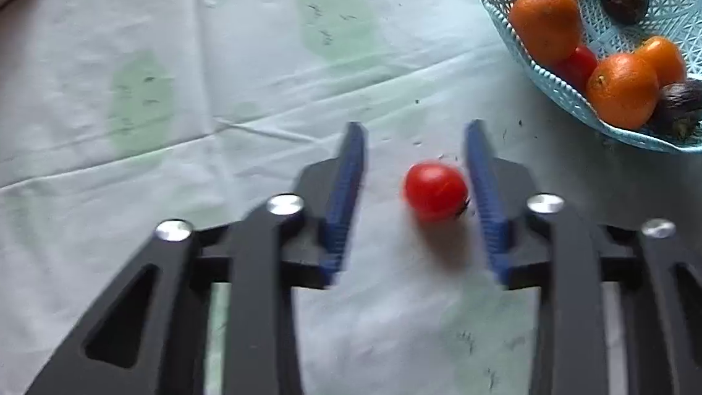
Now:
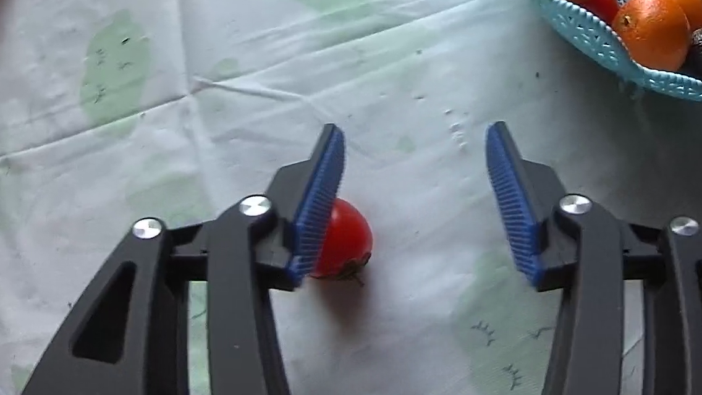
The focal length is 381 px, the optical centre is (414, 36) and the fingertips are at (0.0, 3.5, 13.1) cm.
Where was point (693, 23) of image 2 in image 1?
[663, 80]
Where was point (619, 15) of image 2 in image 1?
[594, 74]
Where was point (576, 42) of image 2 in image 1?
[554, 98]
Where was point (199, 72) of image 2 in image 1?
[222, 113]
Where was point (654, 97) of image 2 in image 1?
[623, 145]
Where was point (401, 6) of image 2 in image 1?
[403, 58]
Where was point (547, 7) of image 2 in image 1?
[529, 71]
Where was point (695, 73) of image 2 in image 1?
[661, 126]
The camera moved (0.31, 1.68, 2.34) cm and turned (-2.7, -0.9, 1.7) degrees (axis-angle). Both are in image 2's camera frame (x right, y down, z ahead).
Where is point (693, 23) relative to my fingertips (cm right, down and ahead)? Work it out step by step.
Match in image 1: (663, 80)
Lens distortion: too large to triangulate
Depth ≈ 16.5 cm
Right of the camera ≈ 15.0 cm
Down from the camera ≈ -0.7 cm
From the fingertips = (right, down, depth) - fingertips = (15.0, -0.7, 16.5) - (0.0, 3.5, 13.1) = (15.0, -4.2, 3.4) cm
Would the fingertips close on that exact spot? no
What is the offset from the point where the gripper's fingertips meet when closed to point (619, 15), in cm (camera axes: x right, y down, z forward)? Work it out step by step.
Match in image 1: (594, 74)
Lens distortion: too large to triangulate
Depth ≈ 15.0 cm
Right of the camera ≈ 9.0 cm
Down from the camera ≈ -0.9 cm
From the fingertips = (right, down, depth) - fingertips = (9.0, -0.9, 15.0) - (0.0, 3.5, 13.1) = (9.0, -4.4, 1.9) cm
Would the fingertips close on that exact spot? no
